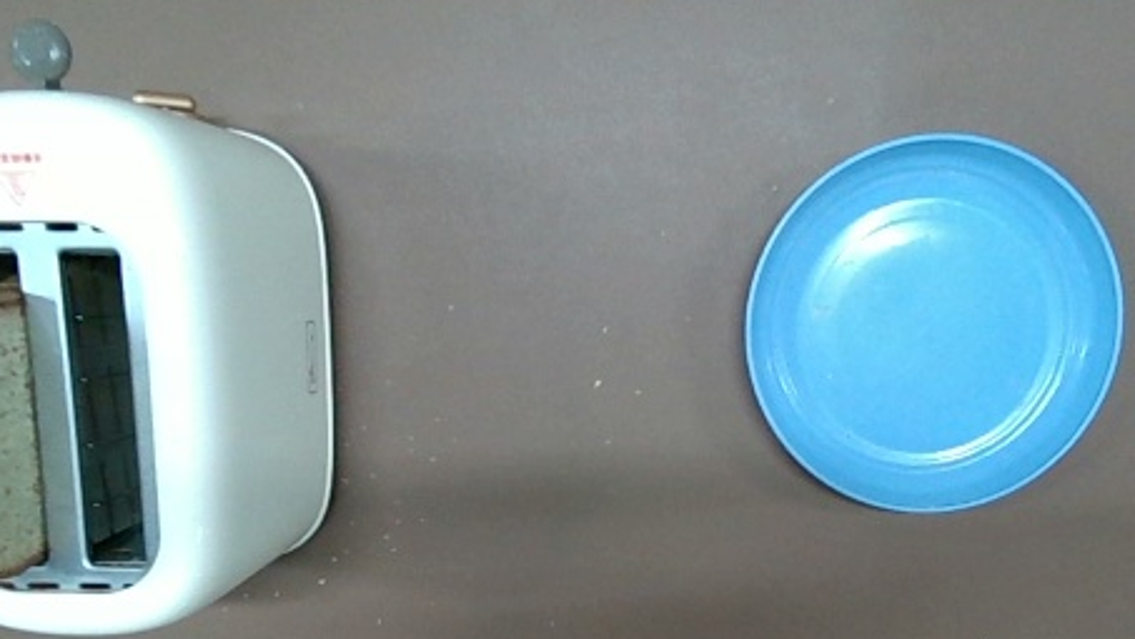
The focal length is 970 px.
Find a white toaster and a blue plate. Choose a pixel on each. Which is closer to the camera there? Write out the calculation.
White toaster: at (214, 397), depth ≈ 39.7 cm
Blue plate: at (935, 322), depth ≈ 52.8 cm
Compare the depths: 39.7 < 52.8
Answer: white toaster
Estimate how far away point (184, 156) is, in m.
0.39
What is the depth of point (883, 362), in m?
0.53
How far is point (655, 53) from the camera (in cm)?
51.3
